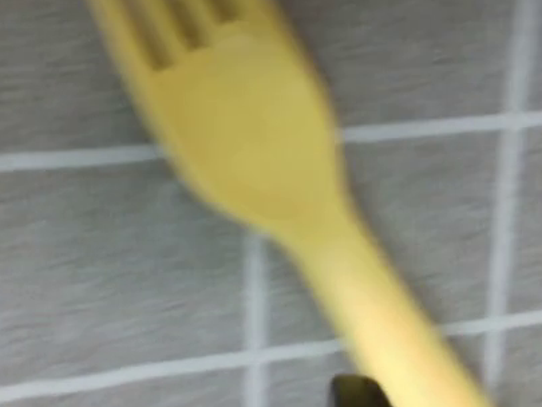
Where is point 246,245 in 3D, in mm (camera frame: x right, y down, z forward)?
(-5, 8, 159)

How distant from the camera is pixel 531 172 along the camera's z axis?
0.174 meters

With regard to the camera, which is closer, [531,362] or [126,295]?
[126,295]

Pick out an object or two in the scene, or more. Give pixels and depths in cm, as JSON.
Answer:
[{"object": "pale yellow plastic fork", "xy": [261, 142], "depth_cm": 14.4}]

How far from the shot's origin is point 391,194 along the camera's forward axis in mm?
166

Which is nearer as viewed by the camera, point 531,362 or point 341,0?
point 341,0

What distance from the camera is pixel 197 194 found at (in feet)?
0.505

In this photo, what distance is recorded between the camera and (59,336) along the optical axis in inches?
5.93

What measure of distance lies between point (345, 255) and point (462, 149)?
0.116 feet

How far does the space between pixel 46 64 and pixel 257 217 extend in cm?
4.6

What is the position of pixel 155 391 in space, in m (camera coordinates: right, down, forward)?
(-0.023, 0.037, 0.158)

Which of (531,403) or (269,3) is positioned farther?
(531,403)

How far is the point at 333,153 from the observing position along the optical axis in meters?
0.150

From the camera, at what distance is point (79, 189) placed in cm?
14.7

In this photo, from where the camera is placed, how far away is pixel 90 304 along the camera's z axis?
0.496 ft

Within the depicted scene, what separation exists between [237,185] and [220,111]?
1.3cm

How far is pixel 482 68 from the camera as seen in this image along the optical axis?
0.167 m

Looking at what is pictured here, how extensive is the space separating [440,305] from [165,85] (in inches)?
3.01
